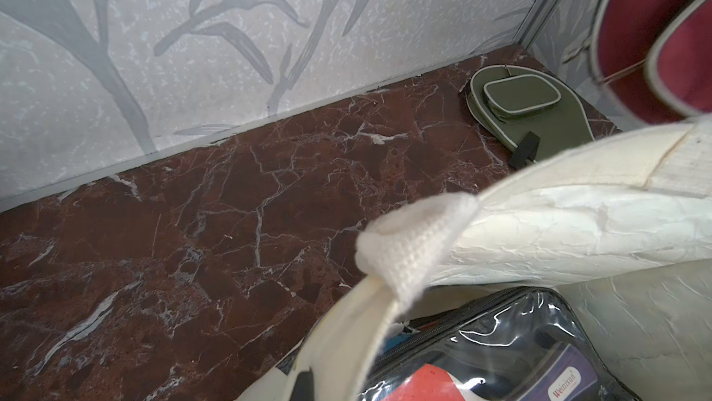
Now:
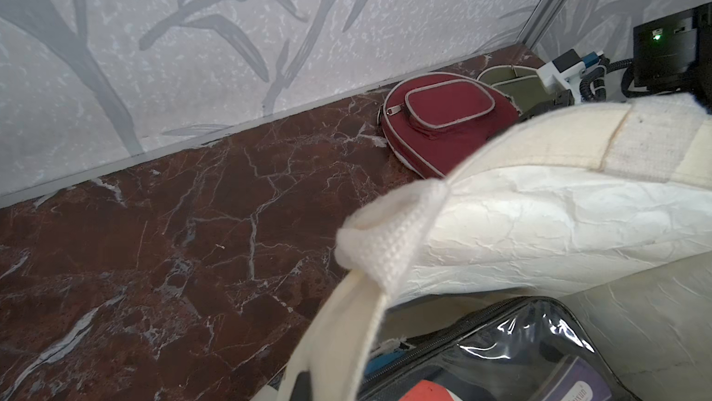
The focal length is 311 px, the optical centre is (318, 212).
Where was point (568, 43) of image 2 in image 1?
[563, 43]
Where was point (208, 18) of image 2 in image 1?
[216, 25]
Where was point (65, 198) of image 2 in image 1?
[86, 193]
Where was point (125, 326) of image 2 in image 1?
[143, 308]
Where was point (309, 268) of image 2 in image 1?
[311, 256]
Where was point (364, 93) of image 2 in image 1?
[363, 93]
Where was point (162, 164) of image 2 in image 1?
[174, 161]
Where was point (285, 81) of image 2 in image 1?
[288, 83]
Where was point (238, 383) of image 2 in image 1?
[245, 360]
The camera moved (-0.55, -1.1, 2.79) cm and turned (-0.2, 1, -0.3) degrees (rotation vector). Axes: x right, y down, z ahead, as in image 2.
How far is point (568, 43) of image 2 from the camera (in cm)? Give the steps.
Match in image 1: (563, 43)
Lens distortion: small, but non-square pixels can throw off triangulation
Estimated depth ≈ 63.9 cm
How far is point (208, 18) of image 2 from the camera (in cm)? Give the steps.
Match in image 1: (216, 25)
Lens distortion: small, but non-square pixels can throw off triangulation
Estimated depth ≈ 36.7 cm
